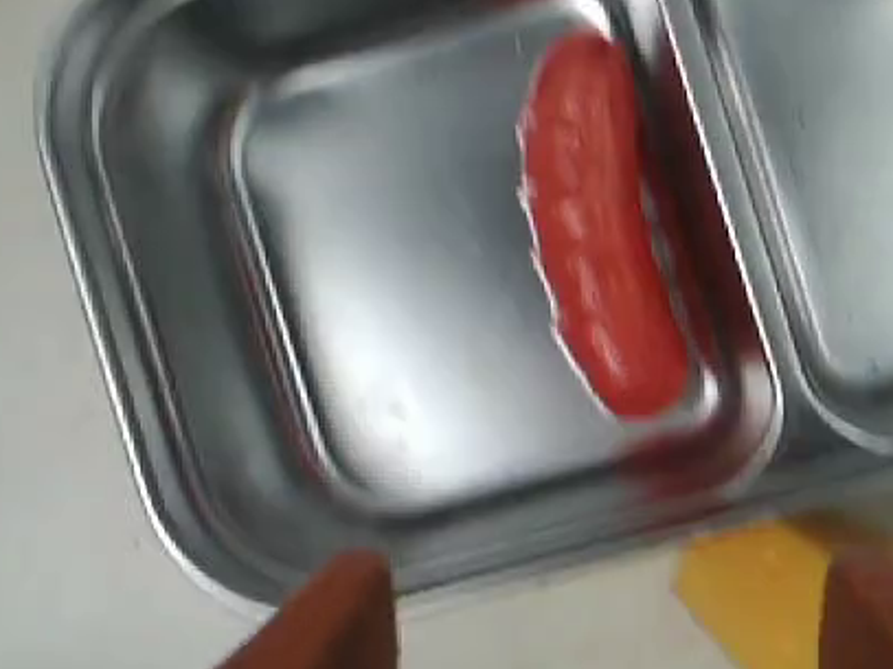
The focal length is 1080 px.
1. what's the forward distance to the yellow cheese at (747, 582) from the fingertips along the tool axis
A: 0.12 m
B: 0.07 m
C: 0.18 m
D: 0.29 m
A
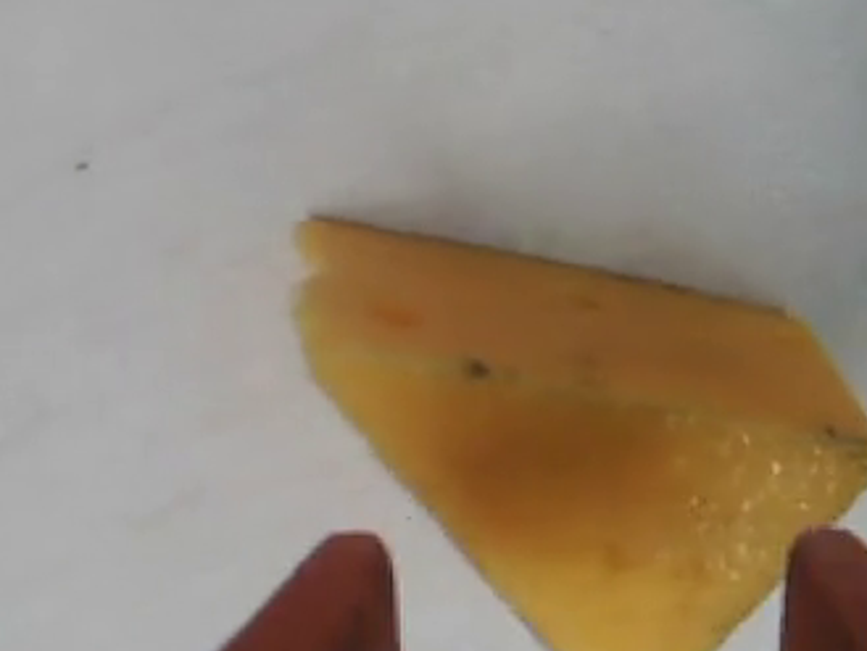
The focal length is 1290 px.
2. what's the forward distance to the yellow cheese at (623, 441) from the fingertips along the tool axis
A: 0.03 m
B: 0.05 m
A
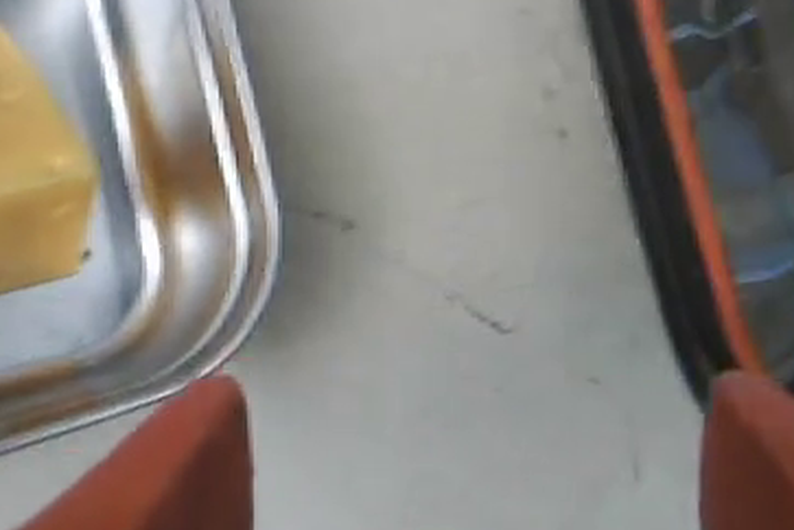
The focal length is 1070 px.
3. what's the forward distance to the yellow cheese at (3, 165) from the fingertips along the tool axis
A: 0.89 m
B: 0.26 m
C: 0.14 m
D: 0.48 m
C
